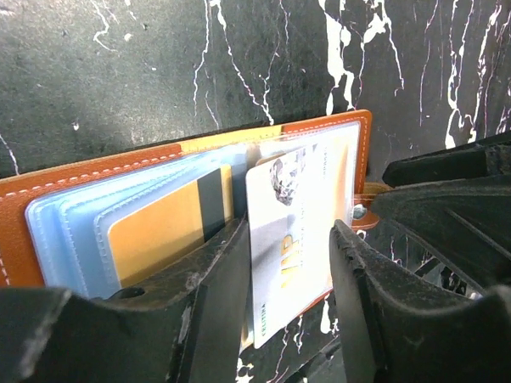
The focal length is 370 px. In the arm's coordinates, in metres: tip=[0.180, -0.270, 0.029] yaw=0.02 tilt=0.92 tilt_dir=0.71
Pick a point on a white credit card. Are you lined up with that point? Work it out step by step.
White credit card: at (298, 191)
Spot straight below the gripper: (280, 223)
Error right in the image ≈ 0.009 m
Error up in the image ≈ 0.012 m
Image right, in the arm's axes = (cos(yaw), sin(yaw)) = (cos(0.02), sin(0.02)) = (1.000, 0.020)
Image up, in the arm's axes = (-sin(yaw), cos(yaw)) = (-0.020, 1.000)
Move = error right × image right + error up × image up = 0.009 × (1.000, 0.020) + 0.012 × (-0.020, 1.000) = (0.009, 0.012) m
New position = tip + move = (0.180, -0.270) + (0.009, 0.012) = (0.189, -0.258) m
Distance to move = √(0.009² + 0.012²) = 0.015 m
Lined up (within 0.02 m)? 0.015 < 0.02, so yes
